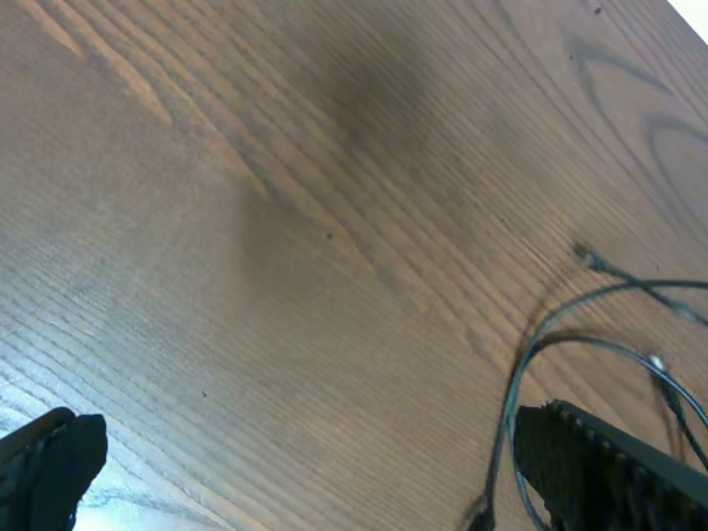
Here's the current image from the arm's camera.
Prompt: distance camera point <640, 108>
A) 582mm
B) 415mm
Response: B

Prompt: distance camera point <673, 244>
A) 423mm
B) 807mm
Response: A

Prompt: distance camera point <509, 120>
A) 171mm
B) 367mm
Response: B

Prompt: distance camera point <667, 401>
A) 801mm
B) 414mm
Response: B

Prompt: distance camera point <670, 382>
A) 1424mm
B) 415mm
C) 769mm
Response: B

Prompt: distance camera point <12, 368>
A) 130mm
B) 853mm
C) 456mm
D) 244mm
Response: D

